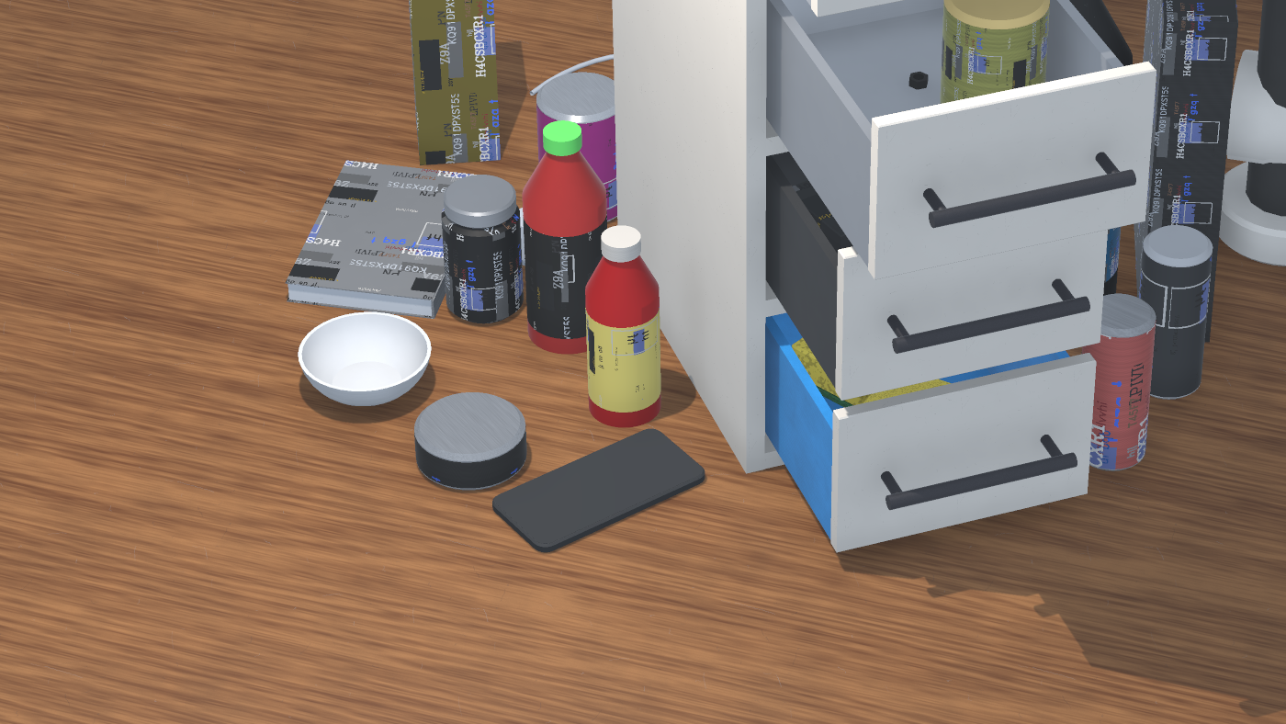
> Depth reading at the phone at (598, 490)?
2.89 m.
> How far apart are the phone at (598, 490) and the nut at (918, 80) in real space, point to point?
0.40 m.
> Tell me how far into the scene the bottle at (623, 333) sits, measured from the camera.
2.91 m.
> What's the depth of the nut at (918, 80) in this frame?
2.78 m.
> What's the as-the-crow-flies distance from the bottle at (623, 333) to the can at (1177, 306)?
0.42 m.
